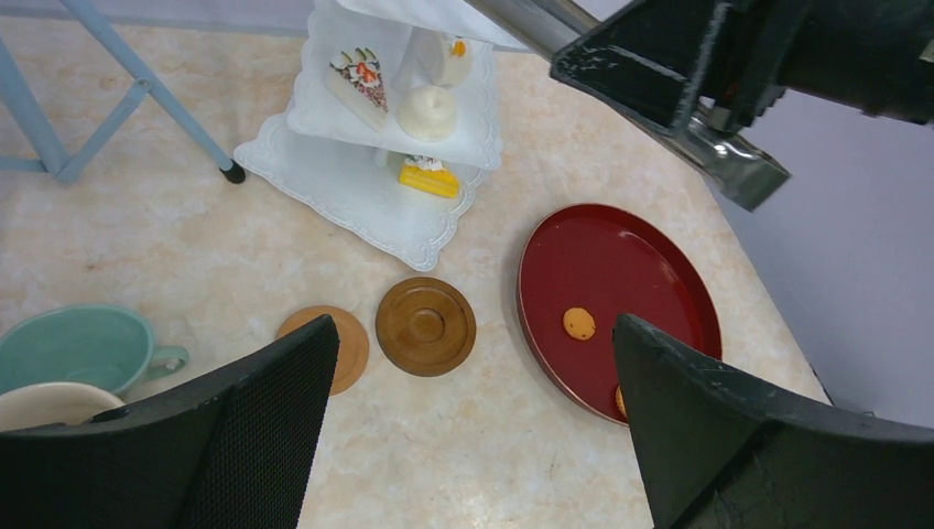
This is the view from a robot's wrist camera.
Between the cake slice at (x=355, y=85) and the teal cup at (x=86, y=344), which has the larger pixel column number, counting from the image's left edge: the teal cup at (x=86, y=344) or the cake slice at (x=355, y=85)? The cake slice.
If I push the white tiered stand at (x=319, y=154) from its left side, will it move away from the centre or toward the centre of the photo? Toward the centre.
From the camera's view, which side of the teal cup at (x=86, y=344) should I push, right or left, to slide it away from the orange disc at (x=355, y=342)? Right.
